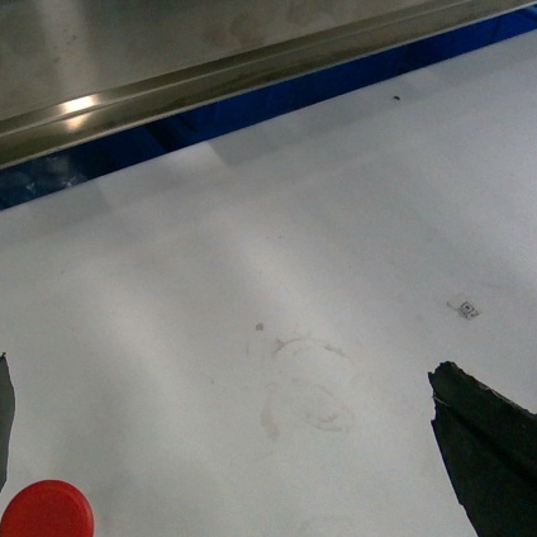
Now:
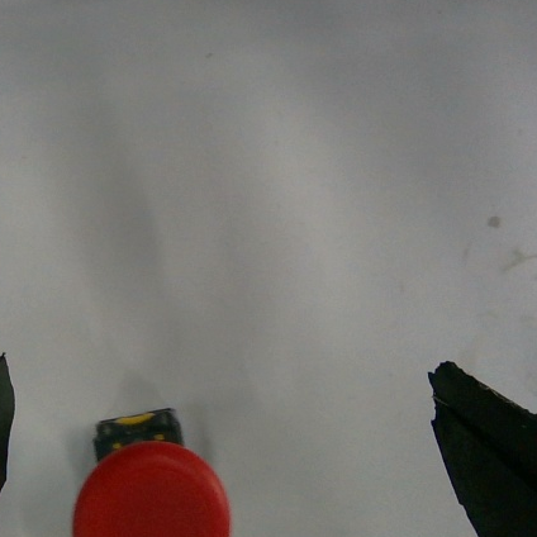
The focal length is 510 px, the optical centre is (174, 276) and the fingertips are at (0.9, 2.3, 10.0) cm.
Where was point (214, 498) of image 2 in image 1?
[84, 513]
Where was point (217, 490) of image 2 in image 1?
[86, 508]
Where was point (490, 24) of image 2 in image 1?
[228, 218]
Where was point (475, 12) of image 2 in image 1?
[217, 213]
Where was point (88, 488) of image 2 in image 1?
[10, 505]
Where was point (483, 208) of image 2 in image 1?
[250, 320]
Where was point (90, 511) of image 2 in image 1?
[12, 519]
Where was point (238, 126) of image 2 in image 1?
[88, 308]
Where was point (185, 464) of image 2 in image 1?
[67, 490]
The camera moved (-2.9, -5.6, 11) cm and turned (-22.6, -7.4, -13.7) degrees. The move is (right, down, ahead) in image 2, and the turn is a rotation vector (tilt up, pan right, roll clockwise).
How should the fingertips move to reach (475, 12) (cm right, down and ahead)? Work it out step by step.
Match in image 1: (217, 213)
Lens distortion: small
Without the rotation = (217, 213) rotated by (22.6, 7.4, 13.7) degrees = (338, 7)
Disparity in x = 338 - 475 = -137 px
Pixels from centre = 338 - 174 = 164 px
Depth = (focal length × move right - pixels from centre × move ahead) / disparity = (510 × (-2.9) - 164 × 11) / (-137) = (-1479 - 1804) / (-137) = -3283 / (-137) = 24.0 cm
Right of the camera ≈ 14.4 cm
Down from the camera ≈ -12.7 cm
From the fingertips = (right, down, depth) - fingertips = (14.4, -12.7, 24.0) - (0.9, 2.3, 10.0) = (13.5, -15.0, 14.0) cm
Between the fingers? no
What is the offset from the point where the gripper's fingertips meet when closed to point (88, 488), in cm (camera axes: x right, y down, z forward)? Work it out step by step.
Match in image 1: (10, 505)
Lens distortion: small
Without the rotation = (10, 505) rotated by (22.6, 7.4, 13.7) degrees = (68, 256)
Disparity in y = 256 - 488 = -232 px
Pixels from centre = 256 - 276 = -20 px
Depth = (focal length × move down - pixels from centre × move ahead) / disparity = (510 × (-5.6) - (-20) × 11) / (-232) = (-2856 - (-220)) / (-232) = -2636 / (-232) = 11.4 cm
Right of the camera = (x - centre x) × depth / focal length = (88 - 174) × 11.4 / 510 = -1.9 cm
Down from the camera = (y - centre y) × depth / focal length = (488 - 276) × 11.4 / 510 = 4.7 cm
From the fingertips = (right, down, depth) - fingertips = (-1.9, 4.7, 11.4) - (0.9, 2.3, 10.0) = (-2.8, 2.4, 1.4) cm
Between the fingers? no
